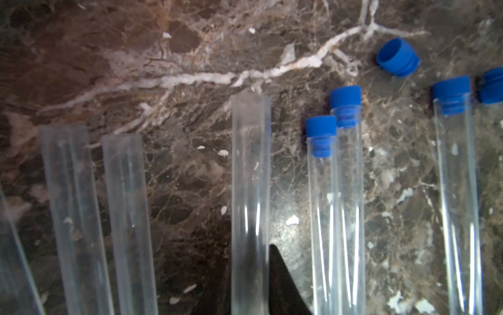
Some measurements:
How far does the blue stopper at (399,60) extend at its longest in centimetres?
2

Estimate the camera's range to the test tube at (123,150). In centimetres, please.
9

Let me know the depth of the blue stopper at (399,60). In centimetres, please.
10

